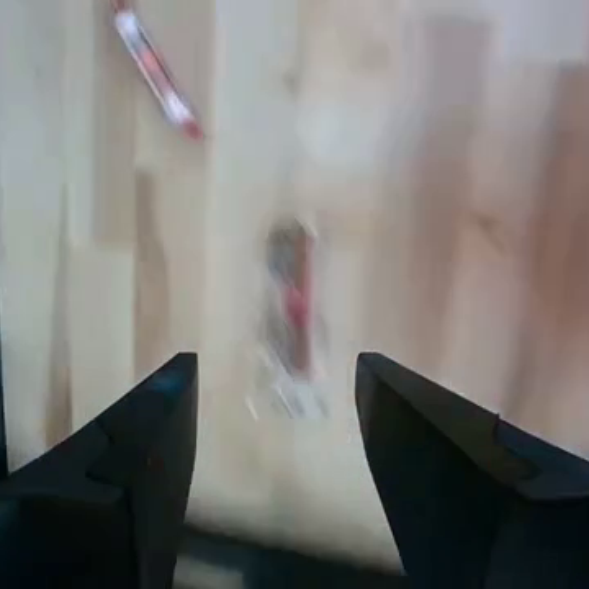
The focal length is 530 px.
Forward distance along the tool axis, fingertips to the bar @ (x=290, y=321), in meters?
0.180
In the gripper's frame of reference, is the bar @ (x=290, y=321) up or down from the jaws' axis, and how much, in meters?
down by 0.066
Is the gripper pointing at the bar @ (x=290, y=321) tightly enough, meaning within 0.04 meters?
Nope.
